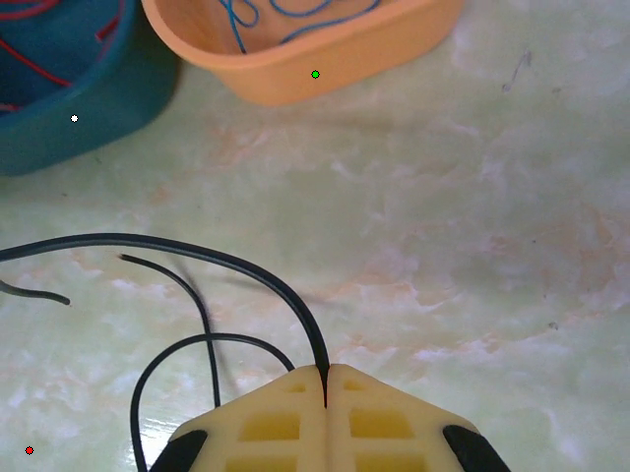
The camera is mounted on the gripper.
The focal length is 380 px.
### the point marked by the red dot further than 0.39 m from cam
Nope.

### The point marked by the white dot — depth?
0.185 m.

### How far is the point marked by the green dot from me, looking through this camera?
0.182 m.

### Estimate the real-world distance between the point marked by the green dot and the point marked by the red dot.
0.265 m.

